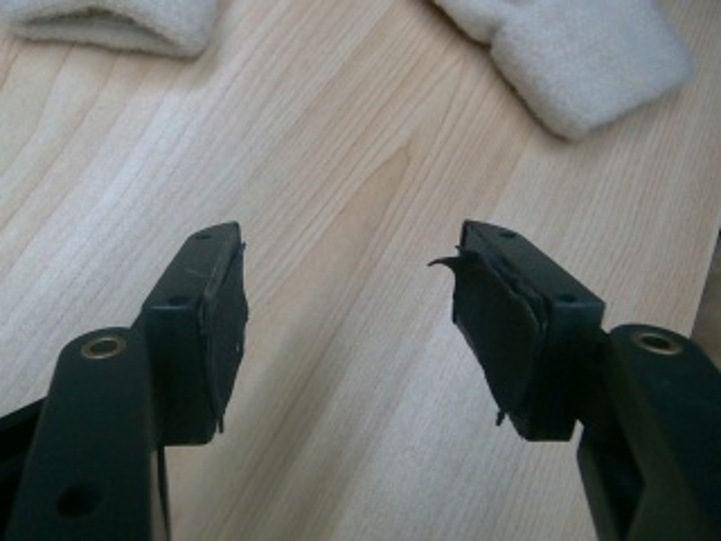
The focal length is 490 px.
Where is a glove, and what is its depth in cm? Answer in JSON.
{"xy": [163, 28], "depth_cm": 16.8}
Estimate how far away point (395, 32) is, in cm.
19.9
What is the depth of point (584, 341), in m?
0.076
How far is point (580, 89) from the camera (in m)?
0.183
